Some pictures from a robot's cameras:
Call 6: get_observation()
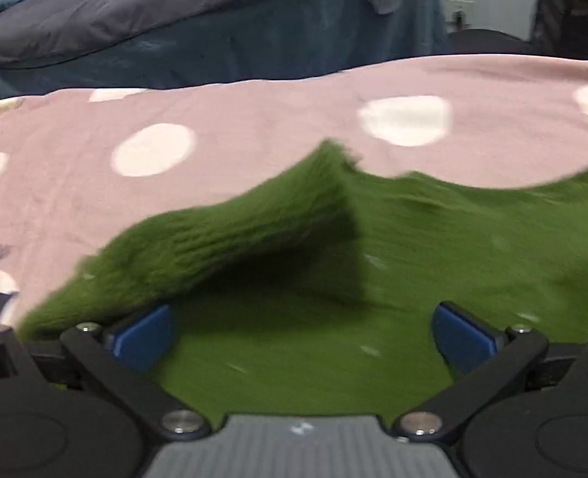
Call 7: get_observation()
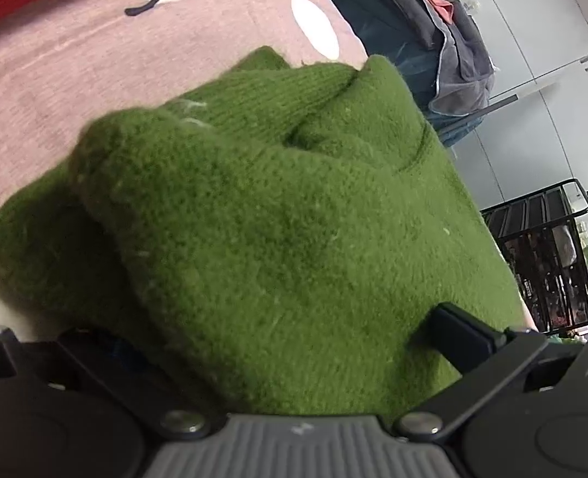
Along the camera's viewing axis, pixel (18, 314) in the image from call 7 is 10 centimetres out.
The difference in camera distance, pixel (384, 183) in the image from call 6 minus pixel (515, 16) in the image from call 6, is -83 centimetres.
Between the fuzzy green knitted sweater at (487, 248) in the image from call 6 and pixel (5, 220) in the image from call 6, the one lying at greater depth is pixel (5, 220) in the image from call 6.
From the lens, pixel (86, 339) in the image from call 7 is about 9 centimetres away.
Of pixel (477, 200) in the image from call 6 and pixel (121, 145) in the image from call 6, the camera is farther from pixel (121, 145) in the image from call 6.
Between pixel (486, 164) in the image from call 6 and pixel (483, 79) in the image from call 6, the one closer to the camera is pixel (486, 164) in the image from call 6.
